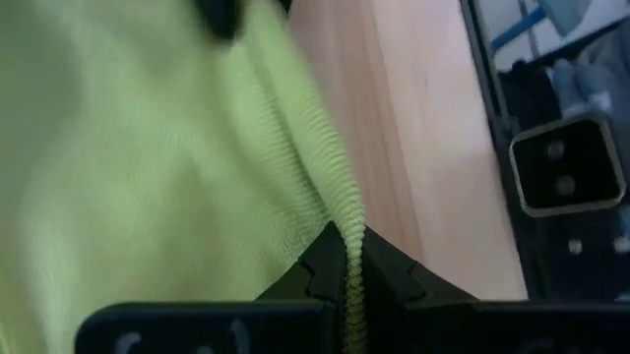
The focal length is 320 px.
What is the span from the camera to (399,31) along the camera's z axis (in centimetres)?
15.9

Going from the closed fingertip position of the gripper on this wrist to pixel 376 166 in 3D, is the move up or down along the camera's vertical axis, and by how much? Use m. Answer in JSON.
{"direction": "up", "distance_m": 0.025}

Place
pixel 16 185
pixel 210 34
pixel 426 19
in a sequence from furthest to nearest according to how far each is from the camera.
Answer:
pixel 426 19, pixel 210 34, pixel 16 185

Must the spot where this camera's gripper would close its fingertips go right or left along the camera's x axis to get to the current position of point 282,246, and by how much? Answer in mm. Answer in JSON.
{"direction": "left", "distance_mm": 22}

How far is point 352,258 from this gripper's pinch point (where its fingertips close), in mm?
23

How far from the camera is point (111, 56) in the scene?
0.354 feet

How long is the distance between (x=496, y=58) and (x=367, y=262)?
0.570 feet

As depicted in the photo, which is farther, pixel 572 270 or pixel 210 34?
pixel 572 270

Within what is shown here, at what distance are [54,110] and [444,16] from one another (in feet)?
0.607

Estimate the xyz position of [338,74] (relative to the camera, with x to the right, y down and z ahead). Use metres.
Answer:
(0.009, -0.046, 0.137)

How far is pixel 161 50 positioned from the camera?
4.48 inches

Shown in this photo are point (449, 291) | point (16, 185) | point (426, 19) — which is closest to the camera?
point (449, 291)

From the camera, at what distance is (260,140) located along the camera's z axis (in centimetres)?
11.3

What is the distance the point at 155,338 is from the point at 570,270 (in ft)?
0.679

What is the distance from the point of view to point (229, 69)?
119 mm

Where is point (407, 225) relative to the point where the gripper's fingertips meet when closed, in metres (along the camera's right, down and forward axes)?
(0.028, 0.000, 0.026)

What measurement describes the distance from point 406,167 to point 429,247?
36mm

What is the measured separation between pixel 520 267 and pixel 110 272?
175 millimetres

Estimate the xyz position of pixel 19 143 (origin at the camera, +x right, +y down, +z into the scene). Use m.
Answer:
(-0.088, -0.011, 0.092)

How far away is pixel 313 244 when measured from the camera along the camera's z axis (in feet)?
0.282

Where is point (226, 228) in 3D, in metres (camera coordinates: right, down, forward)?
(-0.030, 0.016, 0.107)

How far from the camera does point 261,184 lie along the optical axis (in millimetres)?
111

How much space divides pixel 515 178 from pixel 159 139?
172mm

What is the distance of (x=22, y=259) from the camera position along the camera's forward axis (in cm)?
8.5

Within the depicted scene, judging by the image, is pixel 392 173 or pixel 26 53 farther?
pixel 392 173

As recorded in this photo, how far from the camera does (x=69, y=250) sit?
3.56 inches
